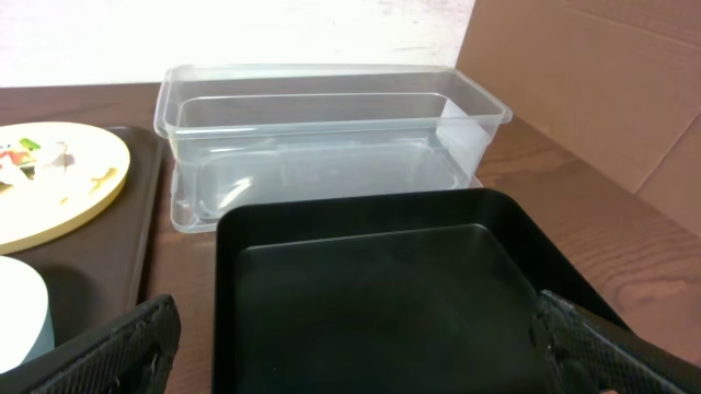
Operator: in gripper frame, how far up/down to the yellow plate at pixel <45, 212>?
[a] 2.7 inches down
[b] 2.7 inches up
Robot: a
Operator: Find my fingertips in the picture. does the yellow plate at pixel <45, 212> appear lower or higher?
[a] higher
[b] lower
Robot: a
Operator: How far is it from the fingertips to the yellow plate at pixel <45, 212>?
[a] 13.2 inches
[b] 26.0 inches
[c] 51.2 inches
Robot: a
